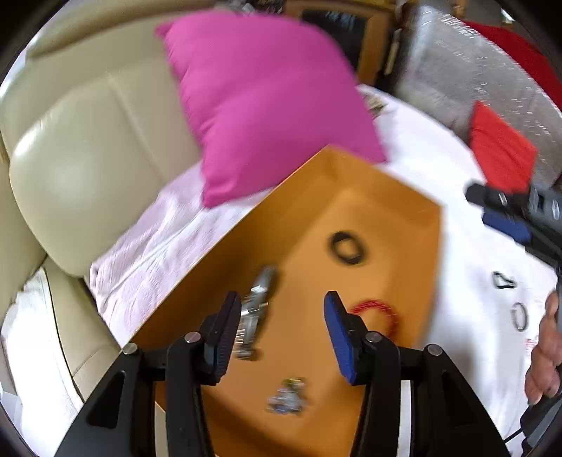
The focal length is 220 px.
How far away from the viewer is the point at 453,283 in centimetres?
23.4

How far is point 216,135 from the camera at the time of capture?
0.794 feet

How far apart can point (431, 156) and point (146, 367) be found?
64.0 centimetres

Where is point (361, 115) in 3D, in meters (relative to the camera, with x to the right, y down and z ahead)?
(0.154, -0.231, 0.333)

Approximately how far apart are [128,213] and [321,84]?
350mm

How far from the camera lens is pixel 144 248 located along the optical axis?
0.847ft

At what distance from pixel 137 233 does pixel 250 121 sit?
0.218 m

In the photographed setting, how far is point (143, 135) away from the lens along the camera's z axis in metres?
0.245

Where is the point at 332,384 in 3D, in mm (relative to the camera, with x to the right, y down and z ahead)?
(51, 140, 171)

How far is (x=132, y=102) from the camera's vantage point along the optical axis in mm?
220

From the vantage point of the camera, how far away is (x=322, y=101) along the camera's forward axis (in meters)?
0.273

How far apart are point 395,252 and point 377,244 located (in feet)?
0.094

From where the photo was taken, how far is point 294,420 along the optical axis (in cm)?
15.0

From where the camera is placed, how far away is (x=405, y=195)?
0.265 m

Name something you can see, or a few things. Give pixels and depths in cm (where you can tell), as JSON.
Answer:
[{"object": "orange box", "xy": [415, 225], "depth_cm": 28.2}, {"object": "cream leather sofa", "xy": [70, 140]}, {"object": "pink cushion", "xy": [263, 102], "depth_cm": 23.4}, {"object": "red bead bracelet", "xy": [378, 312]}, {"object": "silver ring", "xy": [519, 315]}, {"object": "black hair tie", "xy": [346, 248]}]

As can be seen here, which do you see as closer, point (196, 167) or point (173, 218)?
point (173, 218)

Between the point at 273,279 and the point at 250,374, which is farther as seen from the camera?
the point at 273,279

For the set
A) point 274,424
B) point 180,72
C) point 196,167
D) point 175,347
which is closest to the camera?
point 175,347
